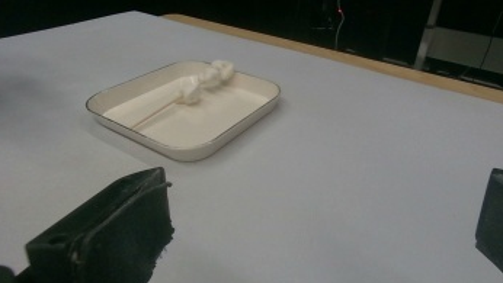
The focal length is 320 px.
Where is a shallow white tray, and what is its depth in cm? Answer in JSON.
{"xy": [186, 131], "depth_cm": 29.6}
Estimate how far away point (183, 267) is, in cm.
18.7
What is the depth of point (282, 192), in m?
0.240
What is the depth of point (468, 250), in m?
0.204
